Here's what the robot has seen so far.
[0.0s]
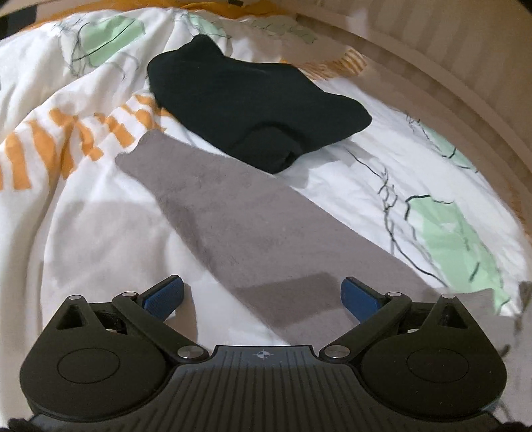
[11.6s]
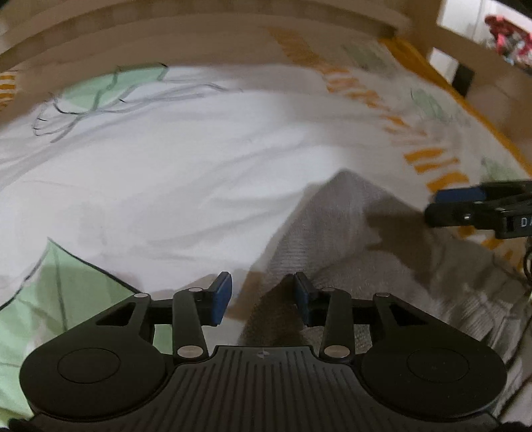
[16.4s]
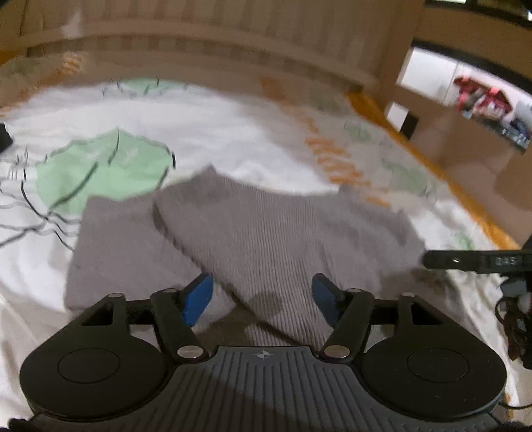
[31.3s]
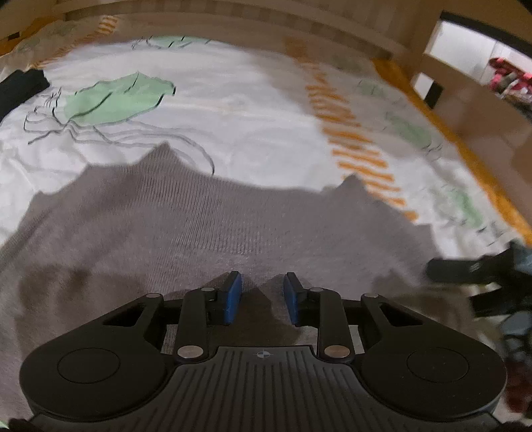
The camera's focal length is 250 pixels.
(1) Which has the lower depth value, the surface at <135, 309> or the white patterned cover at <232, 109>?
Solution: the surface at <135, 309>
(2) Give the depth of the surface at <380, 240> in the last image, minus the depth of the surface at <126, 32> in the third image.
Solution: -0.487 metres
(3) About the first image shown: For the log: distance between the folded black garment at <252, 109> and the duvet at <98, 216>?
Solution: 0.165 metres
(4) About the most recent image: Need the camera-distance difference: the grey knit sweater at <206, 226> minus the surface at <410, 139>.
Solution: -0.297 metres
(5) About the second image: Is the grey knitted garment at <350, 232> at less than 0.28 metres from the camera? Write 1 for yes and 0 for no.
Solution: 1
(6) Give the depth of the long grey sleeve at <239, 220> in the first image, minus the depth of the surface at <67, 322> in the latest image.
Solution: 0.069 metres
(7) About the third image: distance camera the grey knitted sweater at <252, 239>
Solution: 0.210 metres
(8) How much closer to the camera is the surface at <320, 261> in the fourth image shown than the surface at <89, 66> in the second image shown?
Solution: 0.195 metres
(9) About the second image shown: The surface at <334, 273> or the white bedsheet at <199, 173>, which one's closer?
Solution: the surface at <334, 273>
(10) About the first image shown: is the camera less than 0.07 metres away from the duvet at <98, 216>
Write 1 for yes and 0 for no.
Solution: 0
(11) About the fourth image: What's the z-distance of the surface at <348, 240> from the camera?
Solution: 0.182 metres
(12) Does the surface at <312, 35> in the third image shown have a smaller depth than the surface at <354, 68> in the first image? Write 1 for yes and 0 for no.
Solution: 0
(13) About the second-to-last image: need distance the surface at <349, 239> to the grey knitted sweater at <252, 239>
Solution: 0.105 metres
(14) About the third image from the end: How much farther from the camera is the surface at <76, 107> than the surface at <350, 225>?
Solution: 0.091 metres
